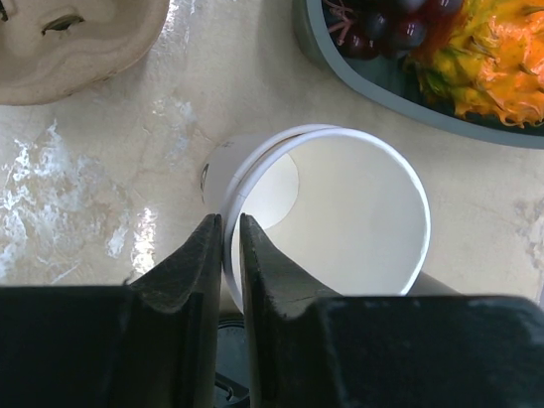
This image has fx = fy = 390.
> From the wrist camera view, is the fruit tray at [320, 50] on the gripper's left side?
no
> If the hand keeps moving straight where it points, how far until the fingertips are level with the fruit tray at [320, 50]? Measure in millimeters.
97
